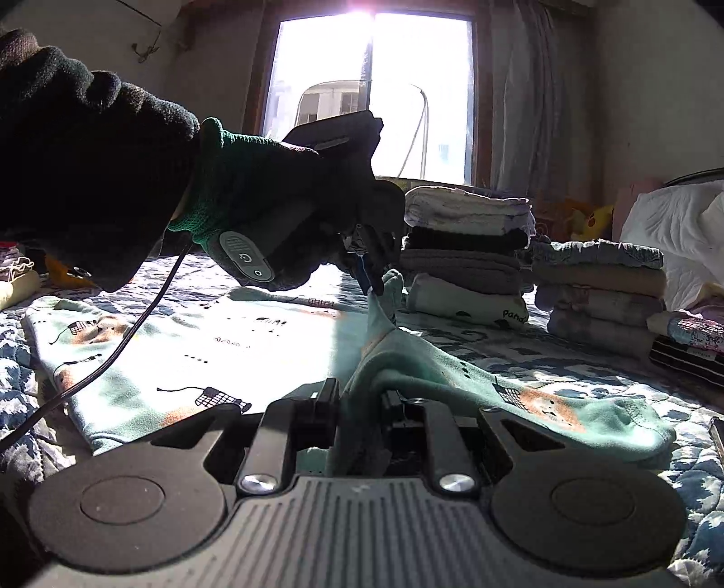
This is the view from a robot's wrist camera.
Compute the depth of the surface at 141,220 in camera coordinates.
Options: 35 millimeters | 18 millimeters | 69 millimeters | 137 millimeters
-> 137 millimeters
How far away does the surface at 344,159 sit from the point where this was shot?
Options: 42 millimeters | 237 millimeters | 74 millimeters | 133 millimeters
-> 237 millimeters
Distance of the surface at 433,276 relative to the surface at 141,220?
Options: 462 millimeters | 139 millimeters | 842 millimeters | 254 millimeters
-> 462 millimeters
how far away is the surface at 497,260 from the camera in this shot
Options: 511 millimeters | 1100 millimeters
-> 511 millimeters
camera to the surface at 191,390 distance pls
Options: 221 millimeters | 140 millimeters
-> 221 millimeters
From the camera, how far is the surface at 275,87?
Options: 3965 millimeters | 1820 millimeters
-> 1820 millimeters
